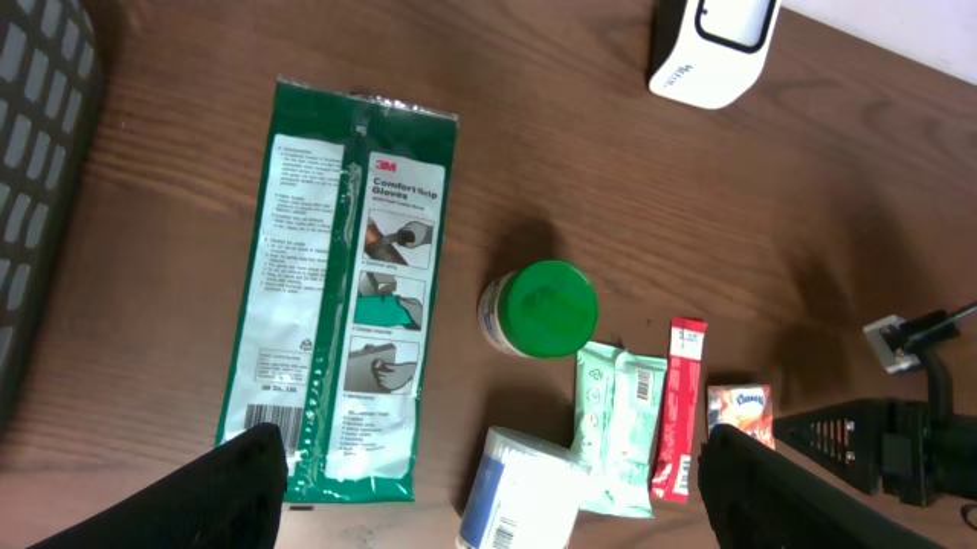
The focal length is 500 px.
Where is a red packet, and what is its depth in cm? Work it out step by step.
Pixel: (673, 464)
Endpoints: (668, 501), (688, 319)
Span in the image = sqrt((688 - 668)^2 + (501 - 319)^2) = 183 px
True span: about 15.8 cm
Depth = focal length * true span / span in the image = 500 * 15.8 / 183 = 43.2 cm
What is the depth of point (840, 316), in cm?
50.1
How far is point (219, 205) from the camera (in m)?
0.36
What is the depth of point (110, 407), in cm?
32.8
